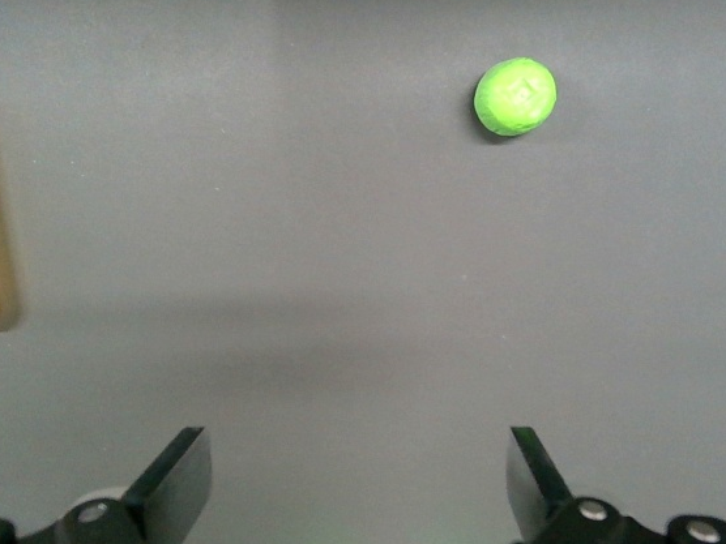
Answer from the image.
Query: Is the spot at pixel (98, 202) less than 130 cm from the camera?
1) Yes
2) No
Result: 1)
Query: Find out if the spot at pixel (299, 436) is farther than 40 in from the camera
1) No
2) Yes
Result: 1)
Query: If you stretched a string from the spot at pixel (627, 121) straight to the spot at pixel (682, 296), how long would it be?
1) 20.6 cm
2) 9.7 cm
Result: 1)
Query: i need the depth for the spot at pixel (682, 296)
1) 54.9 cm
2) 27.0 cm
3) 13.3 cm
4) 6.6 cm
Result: 1)
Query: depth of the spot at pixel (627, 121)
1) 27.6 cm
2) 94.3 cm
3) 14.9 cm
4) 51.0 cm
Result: 4)
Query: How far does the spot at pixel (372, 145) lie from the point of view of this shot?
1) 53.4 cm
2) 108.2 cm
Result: 1)
